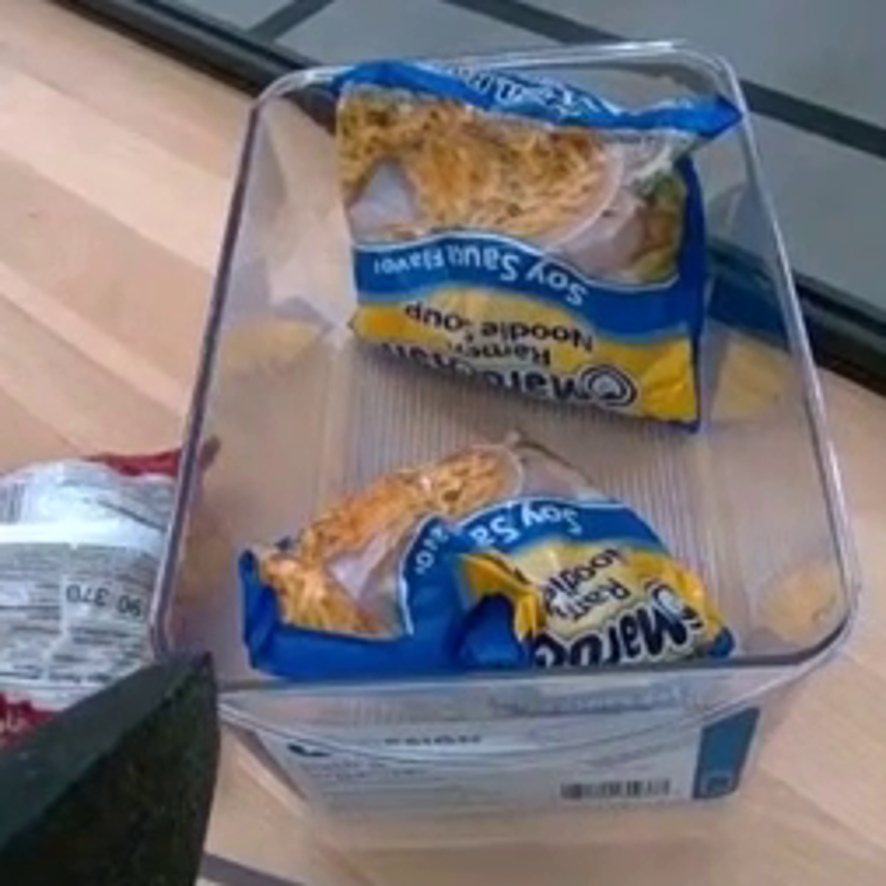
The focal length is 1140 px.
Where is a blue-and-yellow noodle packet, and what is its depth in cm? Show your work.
Position in the image: (516, 180)
Opposite edges: (348, 217), (710, 263)
Size in pixels = √((710 − 348)² + (263 − 217)²) = 365 px
True size ≈ 12.0 cm
Distance from the camera = focal length × true size / size in pixels = 1140 × 12.0 / 365 = 37.5 cm
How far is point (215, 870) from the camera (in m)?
0.317
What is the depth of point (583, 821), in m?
0.320
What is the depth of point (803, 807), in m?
0.316
